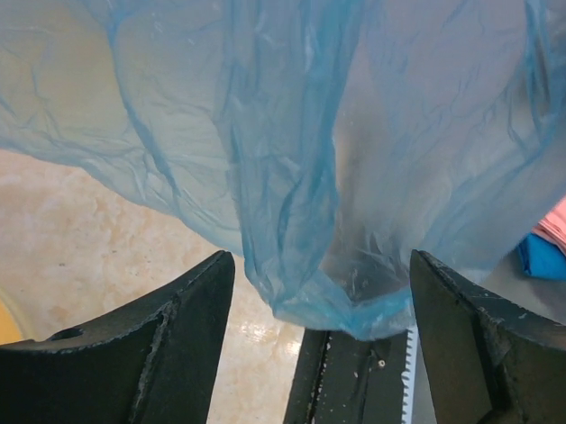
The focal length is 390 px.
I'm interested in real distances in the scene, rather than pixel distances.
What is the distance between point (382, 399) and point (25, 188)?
20.50 inches

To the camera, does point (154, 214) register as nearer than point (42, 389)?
No

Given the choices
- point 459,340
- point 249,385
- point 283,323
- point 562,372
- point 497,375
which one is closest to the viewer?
point 562,372

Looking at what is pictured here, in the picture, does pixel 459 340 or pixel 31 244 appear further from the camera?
pixel 31 244

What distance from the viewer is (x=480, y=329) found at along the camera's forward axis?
0.08 metres

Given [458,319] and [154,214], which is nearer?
[458,319]

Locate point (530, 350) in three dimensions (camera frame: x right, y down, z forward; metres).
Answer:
(0.041, 0.023, 0.060)

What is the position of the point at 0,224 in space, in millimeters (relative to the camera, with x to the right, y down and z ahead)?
(-328, 15, 486)

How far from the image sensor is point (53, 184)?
1.725ft

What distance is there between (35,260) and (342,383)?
39.4cm

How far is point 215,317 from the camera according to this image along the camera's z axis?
12.5 centimetres

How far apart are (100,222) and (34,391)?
1.647 feet

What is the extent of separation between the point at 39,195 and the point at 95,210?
0.220 ft

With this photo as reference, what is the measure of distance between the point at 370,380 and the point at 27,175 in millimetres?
511

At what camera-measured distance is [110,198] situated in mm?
536

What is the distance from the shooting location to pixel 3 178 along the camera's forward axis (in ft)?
1.68

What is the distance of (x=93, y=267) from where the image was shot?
487 mm

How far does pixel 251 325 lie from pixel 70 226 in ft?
0.83

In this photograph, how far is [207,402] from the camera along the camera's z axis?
0.383ft

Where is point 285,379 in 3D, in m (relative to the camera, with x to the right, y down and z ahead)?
(0.004, 0.205, 0.476)

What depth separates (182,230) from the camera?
53.8 centimetres

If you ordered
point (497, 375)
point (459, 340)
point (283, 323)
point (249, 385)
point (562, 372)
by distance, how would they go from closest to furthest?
point (562, 372), point (497, 375), point (459, 340), point (249, 385), point (283, 323)

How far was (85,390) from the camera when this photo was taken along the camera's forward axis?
6.1 cm
